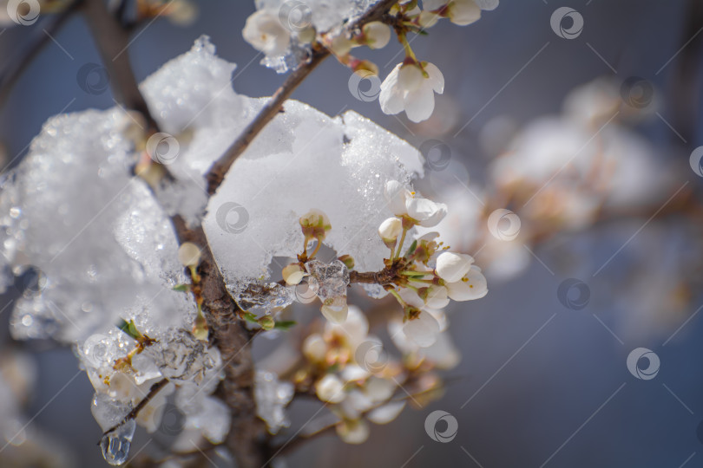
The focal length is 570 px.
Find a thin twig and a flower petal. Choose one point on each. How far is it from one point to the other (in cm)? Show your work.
Thin twig: pixel (140, 405), depth ≈ 11.8 cm
Flower petal: pixel (391, 94), depth ≈ 11.5 cm
Difference in the image plane ≈ 8.2 cm
Depth difference = 11.8 - 11.5 = 0.3 cm
Straight-line distance = sqrt(difference in the image plane^2 + depth difference^2) = sqrt(8.2^2 + 0.3^2) = 8.2 cm
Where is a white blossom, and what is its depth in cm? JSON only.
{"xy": [411, 90], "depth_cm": 11.3}
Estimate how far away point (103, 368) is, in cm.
11.8
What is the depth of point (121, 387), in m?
0.117
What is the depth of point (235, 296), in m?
0.114
